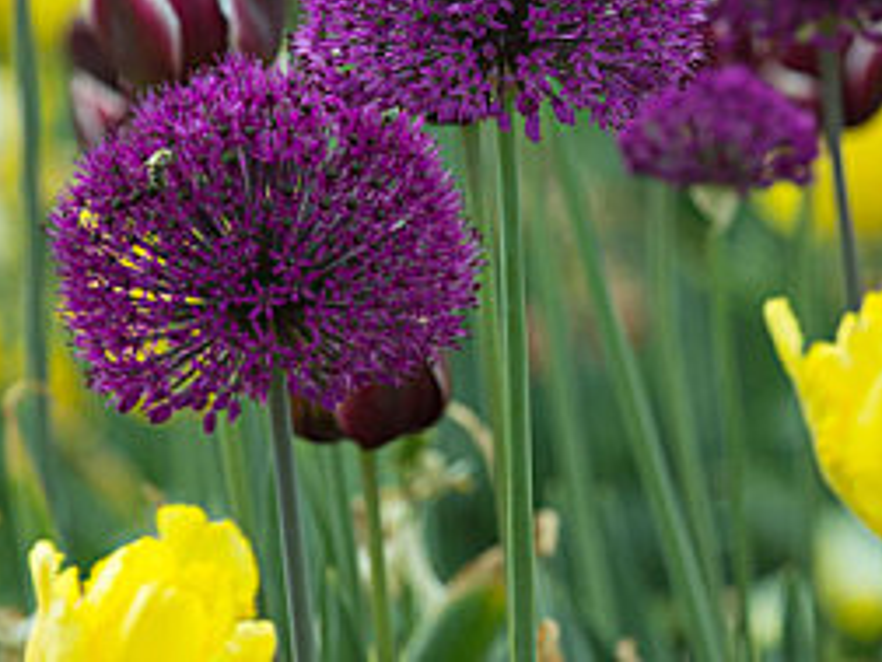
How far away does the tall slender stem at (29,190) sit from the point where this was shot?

The camera is 41.6 in from the tall slender stem at (29,190).

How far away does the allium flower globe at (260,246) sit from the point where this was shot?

The camera is 30.6 in from the allium flower globe at (260,246).

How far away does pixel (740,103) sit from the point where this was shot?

The camera is 40.1 in from pixel (740,103).

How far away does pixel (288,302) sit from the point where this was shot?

The camera is 30.8 in from pixel (288,302).

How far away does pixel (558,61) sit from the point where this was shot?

The camera is 30.9 in from pixel (558,61).

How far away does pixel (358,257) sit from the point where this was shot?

The camera is 30.9 in from pixel (358,257).

